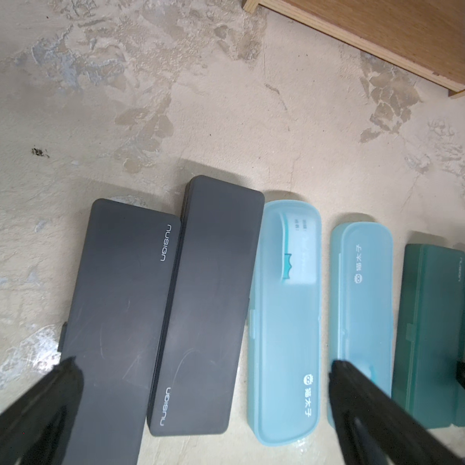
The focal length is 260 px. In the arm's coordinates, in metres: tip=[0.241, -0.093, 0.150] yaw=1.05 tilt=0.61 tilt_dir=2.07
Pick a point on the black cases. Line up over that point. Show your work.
Black cases: at (122, 302)
Where the gripper would land: (158, 303)
Gap right in the image ≈ -0.027 m
Gap up in the image ≈ 0.002 m
Image right, in the arm's axes = (cos(yaw), sin(yaw)) = (cos(1.05), sin(1.05)) = (0.498, 0.867)
Image up, in the arm's axes = (-sin(yaw), cos(yaw)) = (-0.867, 0.498)
Move = gap right × image right + gap up × image up = -0.027 × (0.498, 0.867) + 0.002 × (-0.867, 0.498) = (-0.015, -0.022) m
Goal = tip + move = (0.241, -0.093) + (-0.015, -0.022) = (0.226, -0.115) m
Length of the move = √((-0.015)² + (-0.022)²) = 0.027 m
Lined up before the move (within 0.02 m)? 0.027 ≥ 0.02, so no
